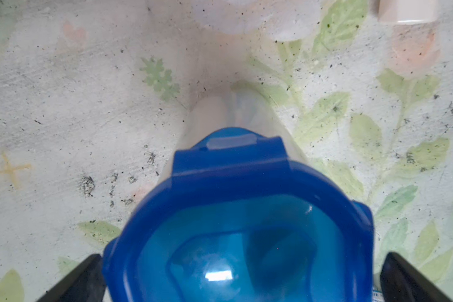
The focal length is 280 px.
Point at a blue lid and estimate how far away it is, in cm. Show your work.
Pixel: (237, 261)
Edges: (106, 249), (372, 249)
Apparent span = 372 - 106 = 266 px
Actual span: about 8.0 cm
Depth = focal length * actual span / apparent span = 280 * 8.0 / 266 = 8.4 cm
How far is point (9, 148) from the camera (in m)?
0.22
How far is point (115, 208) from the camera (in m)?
0.24
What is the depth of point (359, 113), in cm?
23.2
